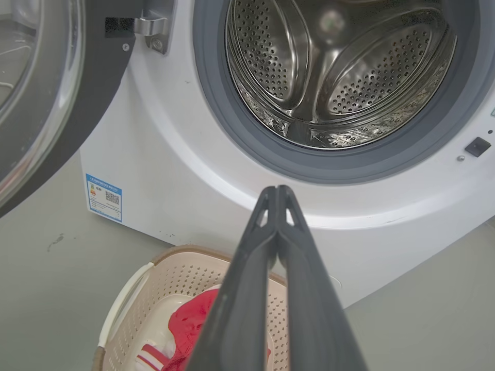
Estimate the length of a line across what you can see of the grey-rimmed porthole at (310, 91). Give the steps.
Physical span ≈ 33.8 cm
Opposite edges: (204, 91), (485, 91)
Apparent span = 485 − 204 = 281 px
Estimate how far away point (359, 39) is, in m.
0.612
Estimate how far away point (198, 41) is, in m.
0.299
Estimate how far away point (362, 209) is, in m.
0.420
